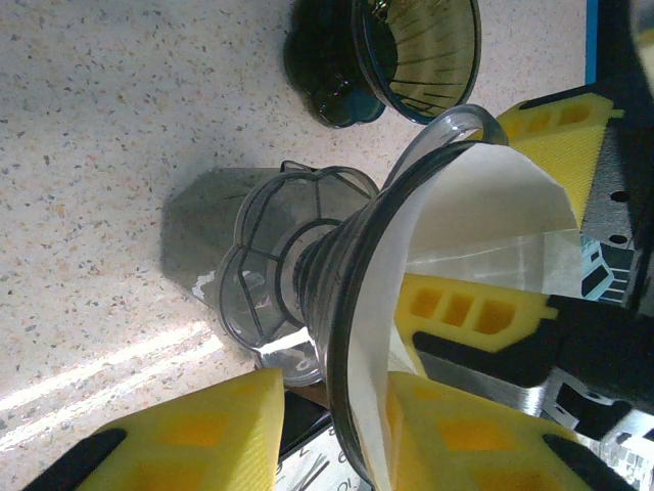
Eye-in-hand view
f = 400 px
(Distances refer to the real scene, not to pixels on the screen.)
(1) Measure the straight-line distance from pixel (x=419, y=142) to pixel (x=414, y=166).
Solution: approximately 5.7 centimetres
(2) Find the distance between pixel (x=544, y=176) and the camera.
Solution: approximately 11.7 centimetres
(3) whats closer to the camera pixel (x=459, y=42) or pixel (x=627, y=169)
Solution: pixel (x=627, y=169)
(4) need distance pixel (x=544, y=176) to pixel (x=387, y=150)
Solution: approximately 22.2 centimetres
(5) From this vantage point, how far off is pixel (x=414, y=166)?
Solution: approximately 9.7 centimetres
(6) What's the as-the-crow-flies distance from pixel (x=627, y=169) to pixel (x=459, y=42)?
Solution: approximately 16.5 centimetres
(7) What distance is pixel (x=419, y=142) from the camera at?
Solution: approximately 14.8 centimetres
